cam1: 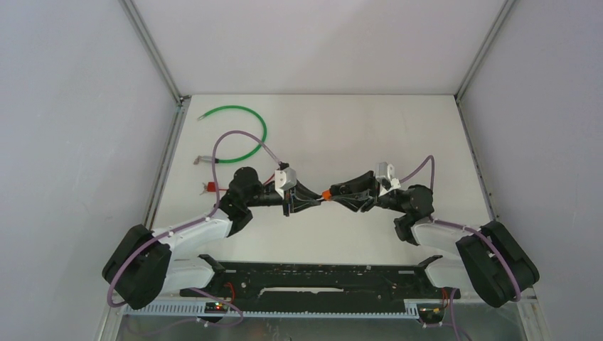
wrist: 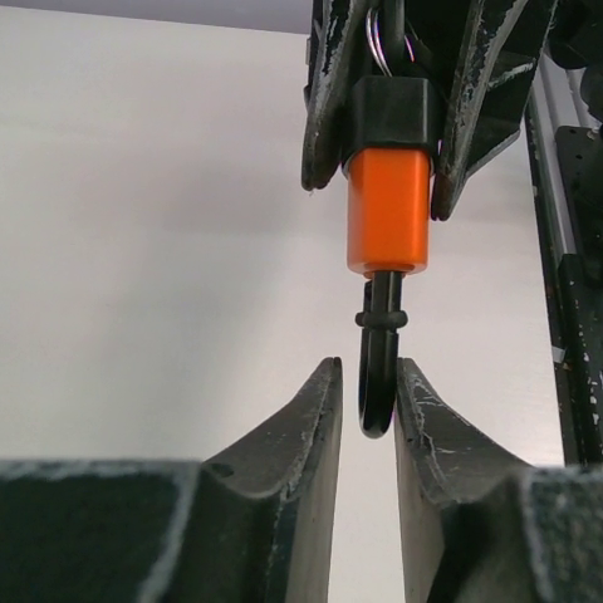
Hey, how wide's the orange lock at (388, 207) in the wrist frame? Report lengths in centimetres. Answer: 1.8
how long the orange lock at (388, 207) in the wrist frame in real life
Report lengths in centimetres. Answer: 2.7
